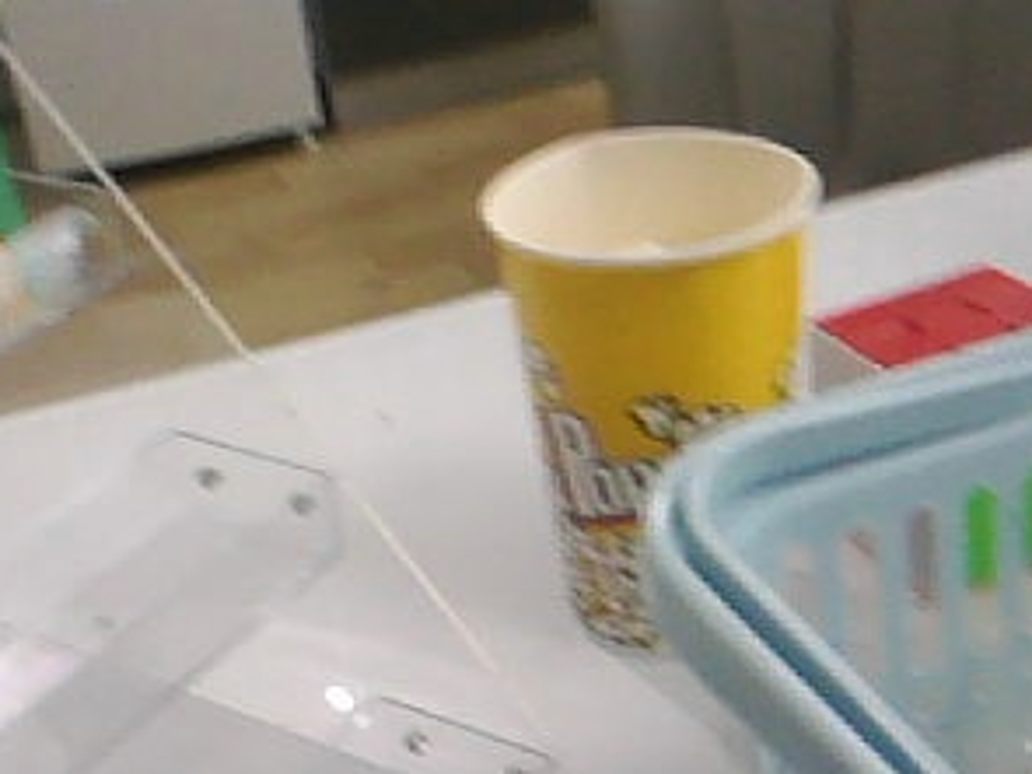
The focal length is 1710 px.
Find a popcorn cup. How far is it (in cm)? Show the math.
Position in the image: (613, 320)
Opposite edges: (538, 409), (800, 347)
Span in the image = sqrt((800 - 538)^2 + (409 - 347)^2) = 269 px
Real span ≈ 9.7 cm
Distance = focal length * real span / span in the image = 1710 * 9.7 / 269 = 61.7 cm
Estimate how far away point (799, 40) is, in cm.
175.5
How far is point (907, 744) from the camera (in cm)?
34.3
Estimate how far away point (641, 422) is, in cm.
61.9
